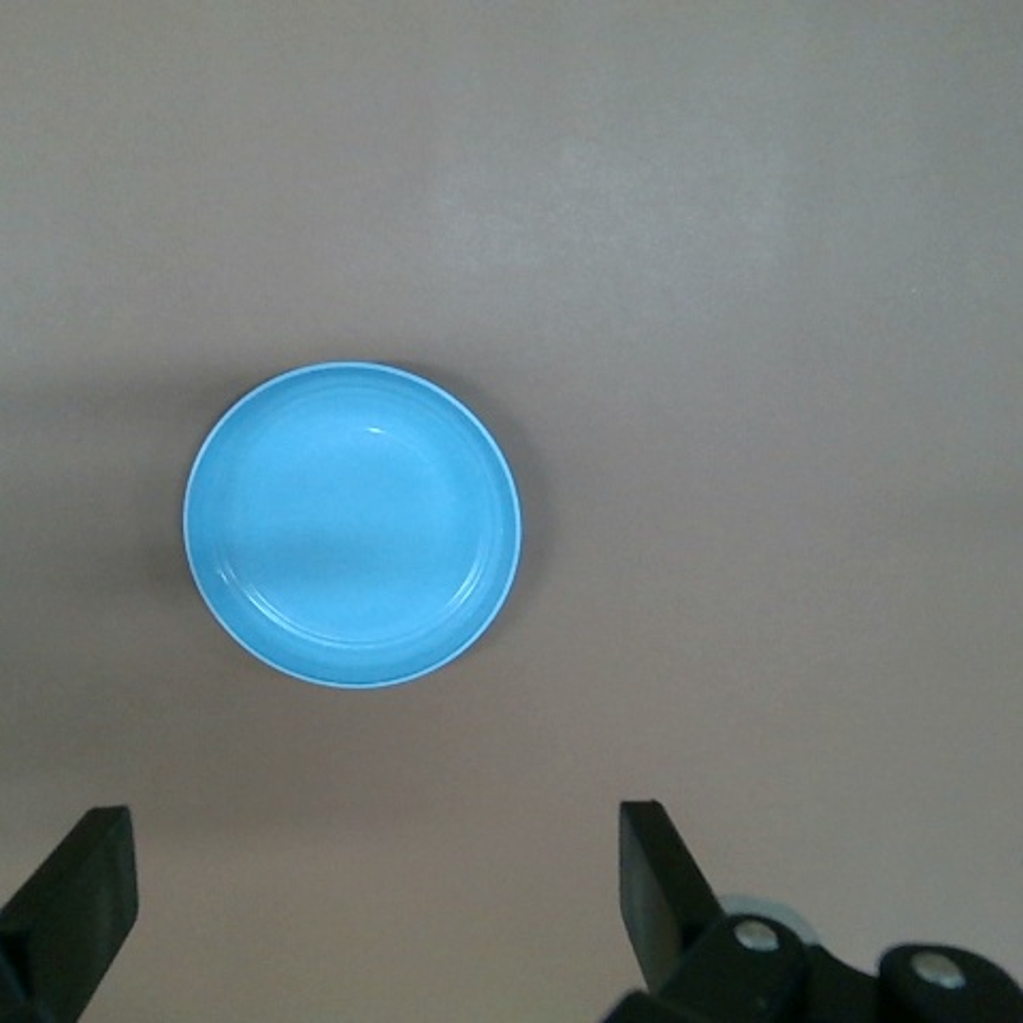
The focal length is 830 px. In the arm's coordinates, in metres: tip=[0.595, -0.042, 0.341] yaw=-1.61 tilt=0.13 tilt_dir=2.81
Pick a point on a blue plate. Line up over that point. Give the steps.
Blue plate: pixel (354, 527)
Where the gripper would land: (430, 481)
Offset right in the image ≈ -0.046 m
Offset up in the image ≈ -0.028 m
Image right, in the arm's axes = (cos(yaw), sin(yaw)) = (cos(-1.61), sin(-1.61)) = (-0.039, -0.999)
Image up, in the arm's axes = (-sin(yaw), cos(yaw)) = (0.999, -0.039)
Move = offset right · image right + offset up · image up = -0.046 · (-0.039, -0.999) + (-0.028) · (0.999, -0.039) = (-0.026, 0.047) m
New position = tip + move = (0.595, -0.042) + (-0.026, 0.047) = (0.569, 0.005) m
Distance to move = √((-0.026)² + 0.047²) = 0.054 m
Lined up already (within 0.02 m)? 0.054 ≥ 0.02, so no
